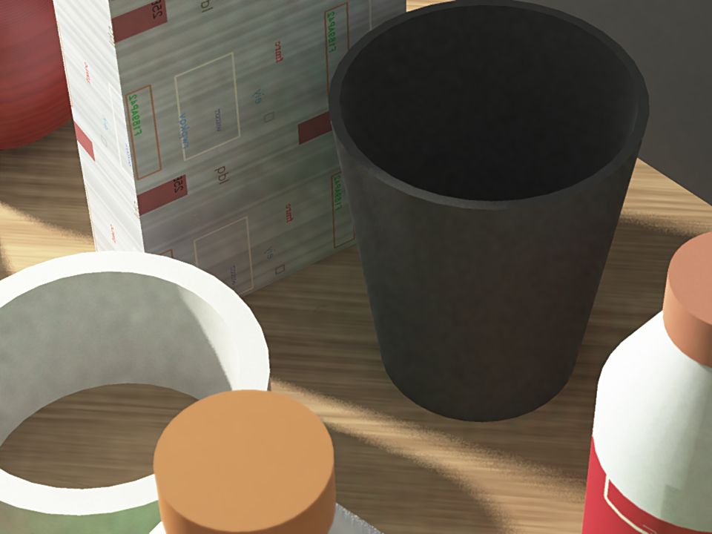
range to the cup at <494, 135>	553mm
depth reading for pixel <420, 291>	506mm
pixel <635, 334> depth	434mm
